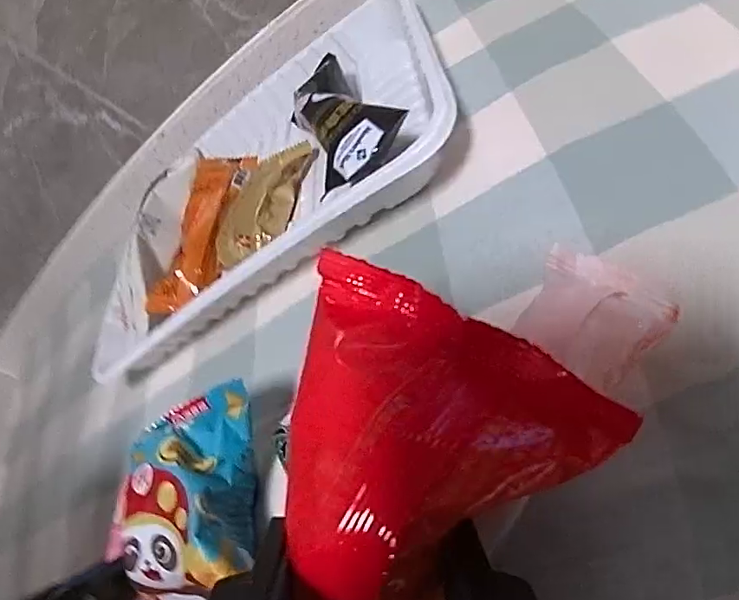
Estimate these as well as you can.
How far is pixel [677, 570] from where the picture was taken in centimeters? About 9.9 cm.
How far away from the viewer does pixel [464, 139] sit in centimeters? About 23.1 cm.
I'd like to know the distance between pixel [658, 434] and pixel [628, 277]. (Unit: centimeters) About 5.0 cm.
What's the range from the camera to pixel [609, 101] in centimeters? About 18.8 cm.
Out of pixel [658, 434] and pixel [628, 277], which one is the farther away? Pixel [628, 277].
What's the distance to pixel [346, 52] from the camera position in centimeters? About 33.9 cm.
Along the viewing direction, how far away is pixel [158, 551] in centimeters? About 16.2 cm.
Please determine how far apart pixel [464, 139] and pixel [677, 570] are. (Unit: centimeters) About 19.1 cm.
